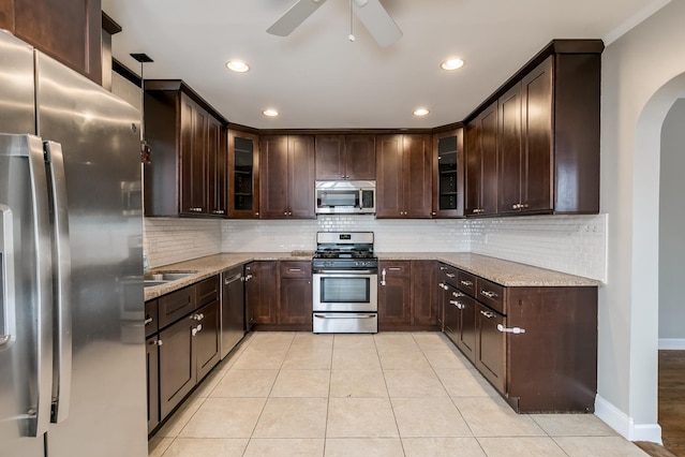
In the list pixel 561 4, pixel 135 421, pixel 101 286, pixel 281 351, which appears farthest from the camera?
pixel 281 351

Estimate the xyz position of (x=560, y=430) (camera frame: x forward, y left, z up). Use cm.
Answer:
(207, -138, -128)

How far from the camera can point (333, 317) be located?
386 centimetres

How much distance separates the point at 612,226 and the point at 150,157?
325cm

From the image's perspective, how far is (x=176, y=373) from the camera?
2.16 m

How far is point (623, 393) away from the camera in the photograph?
2032mm

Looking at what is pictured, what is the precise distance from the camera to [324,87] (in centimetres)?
280

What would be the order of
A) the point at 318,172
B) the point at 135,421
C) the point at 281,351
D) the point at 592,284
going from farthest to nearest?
the point at 318,172 > the point at 281,351 > the point at 592,284 > the point at 135,421

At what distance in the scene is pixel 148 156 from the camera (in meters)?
2.28

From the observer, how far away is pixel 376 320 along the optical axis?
12.7 feet

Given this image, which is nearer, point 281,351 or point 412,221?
point 281,351

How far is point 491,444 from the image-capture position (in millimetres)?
1947

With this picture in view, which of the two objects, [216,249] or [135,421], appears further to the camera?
[216,249]

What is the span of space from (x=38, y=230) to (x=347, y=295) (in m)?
3.23

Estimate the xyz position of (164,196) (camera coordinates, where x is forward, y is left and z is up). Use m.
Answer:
(2.73, 1.48, 0.26)

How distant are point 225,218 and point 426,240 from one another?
2.60 meters

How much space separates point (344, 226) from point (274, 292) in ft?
4.11

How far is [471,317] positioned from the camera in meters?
2.92

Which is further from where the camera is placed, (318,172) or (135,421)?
(318,172)

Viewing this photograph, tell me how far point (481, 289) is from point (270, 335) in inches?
95.8

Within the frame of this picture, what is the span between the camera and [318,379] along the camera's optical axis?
276 centimetres

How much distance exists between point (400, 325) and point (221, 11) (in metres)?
3.46

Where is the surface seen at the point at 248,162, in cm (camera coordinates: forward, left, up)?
(404, 116, 81)
